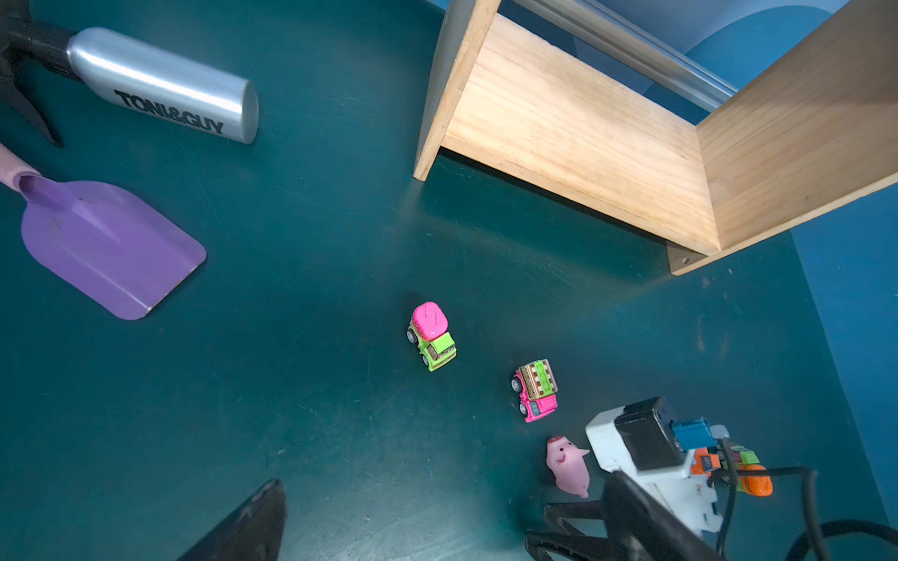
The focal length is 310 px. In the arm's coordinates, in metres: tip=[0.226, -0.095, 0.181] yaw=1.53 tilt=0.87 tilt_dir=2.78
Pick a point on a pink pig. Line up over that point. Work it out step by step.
Pink pig: at (566, 464)
Where the gripper would land: (359, 458)
Offset right in the image ≈ 0.175 m
Offset up in the image ≈ -0.007 m
Image right, in the arm's axes = (cos(yaw), sin(yaw)) = (cos(1.53), sin(1.53)) = (0.041, 0.999)
Image up, in the arm's axes = (-sin(yaw), cos(yaw)) = (-0.999, 0.041)
Move = offset right * image right + offset up * image up = 0.175 * (0.041, 0.999) + (-0.007) * (-0.999, 0.041) = (0.014, 0.175) m
New position = tip + move = (0.226, -0.095) + (0.014, 0.175) = (0.240, 0.080) m
Length of the move = sqrt(0.014^2 + 0.175^2) = 0.176 m
Lined up before the move (within 0.02 m)? 0.176 >= 0.02, so no
